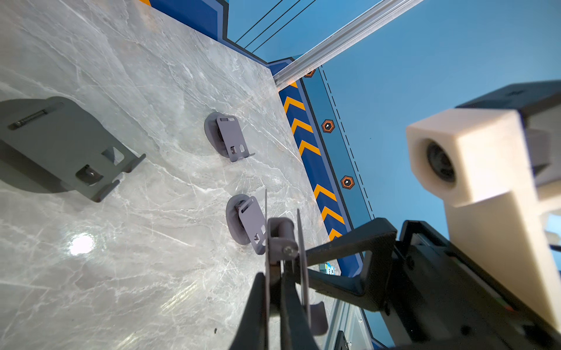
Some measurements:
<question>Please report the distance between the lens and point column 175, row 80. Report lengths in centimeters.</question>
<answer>31.5 cm</answer>
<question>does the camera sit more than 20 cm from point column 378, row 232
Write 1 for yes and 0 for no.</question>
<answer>0</answer>
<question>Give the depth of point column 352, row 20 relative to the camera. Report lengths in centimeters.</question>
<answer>55.7 cm</answer>
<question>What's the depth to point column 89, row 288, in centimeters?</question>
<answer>17.0 cm</answer>
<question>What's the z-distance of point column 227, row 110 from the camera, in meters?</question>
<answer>0.403 m</answer>
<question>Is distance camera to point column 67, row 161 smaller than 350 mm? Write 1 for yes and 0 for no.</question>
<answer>1</answer>
